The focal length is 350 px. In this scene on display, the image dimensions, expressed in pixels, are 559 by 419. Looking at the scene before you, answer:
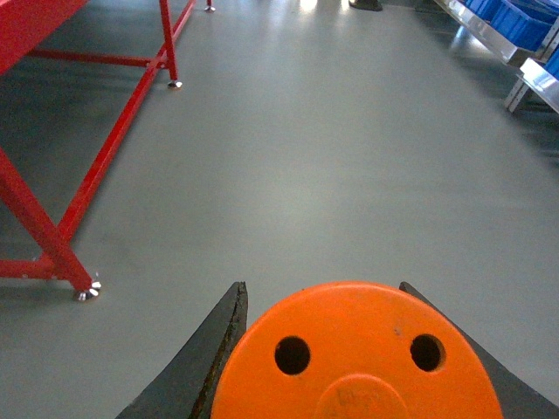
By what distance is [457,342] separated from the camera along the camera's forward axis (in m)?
0.064

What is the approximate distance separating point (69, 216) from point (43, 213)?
1.085 feet

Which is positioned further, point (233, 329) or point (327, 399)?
point (233, 329)

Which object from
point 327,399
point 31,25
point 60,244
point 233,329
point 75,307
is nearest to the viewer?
point 327,399

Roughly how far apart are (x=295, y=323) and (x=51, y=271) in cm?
119.6

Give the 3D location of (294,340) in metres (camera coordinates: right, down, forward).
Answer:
(0.002, 0.022, 0.063)

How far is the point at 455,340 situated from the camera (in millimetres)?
65

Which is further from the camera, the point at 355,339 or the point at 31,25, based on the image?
the point at 31,25

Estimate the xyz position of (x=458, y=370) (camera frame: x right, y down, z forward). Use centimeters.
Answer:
(3.2, 2.8, 6.3)

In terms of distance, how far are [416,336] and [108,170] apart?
1.680m

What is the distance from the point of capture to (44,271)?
1031mm

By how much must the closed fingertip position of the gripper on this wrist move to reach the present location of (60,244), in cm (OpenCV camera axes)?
(-61.0, 5.0, 83.1)

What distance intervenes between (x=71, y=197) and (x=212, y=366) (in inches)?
62.69

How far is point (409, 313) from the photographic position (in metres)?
0.066

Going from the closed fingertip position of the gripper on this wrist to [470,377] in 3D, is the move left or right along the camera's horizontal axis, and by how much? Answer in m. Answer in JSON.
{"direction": "right", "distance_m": 0.025}

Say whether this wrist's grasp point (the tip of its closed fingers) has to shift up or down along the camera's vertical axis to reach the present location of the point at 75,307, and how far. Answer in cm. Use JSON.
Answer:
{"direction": "down", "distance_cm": 26.1}

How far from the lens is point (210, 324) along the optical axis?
6.8 centimetres

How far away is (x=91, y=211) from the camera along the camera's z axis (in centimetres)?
136.2

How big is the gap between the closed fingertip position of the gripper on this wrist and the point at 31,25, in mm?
1001

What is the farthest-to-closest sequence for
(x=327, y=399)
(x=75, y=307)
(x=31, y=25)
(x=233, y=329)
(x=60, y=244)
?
(x=75, y=307)
(x=60, y=244)
(x=31, y=25)
(x=233, y=329)
(x=327, y=399)

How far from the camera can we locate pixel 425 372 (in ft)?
0.211

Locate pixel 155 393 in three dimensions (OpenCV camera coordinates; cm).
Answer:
(-2.3, 3.1, 6.1)

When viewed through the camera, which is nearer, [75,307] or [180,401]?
[180,401]

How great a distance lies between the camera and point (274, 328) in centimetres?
6.3

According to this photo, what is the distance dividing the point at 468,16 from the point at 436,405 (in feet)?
10.436

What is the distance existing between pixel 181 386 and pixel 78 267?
1.132 metres

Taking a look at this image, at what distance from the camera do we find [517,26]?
2.130 m
